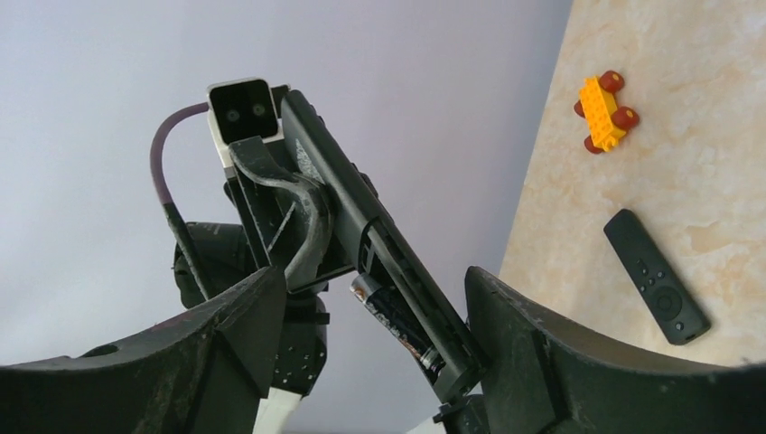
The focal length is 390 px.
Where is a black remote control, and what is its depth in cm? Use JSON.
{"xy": [682, 320], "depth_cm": 34.8}
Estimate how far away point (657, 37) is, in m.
0.450
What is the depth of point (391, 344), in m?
0.735
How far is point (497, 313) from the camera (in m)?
0.109
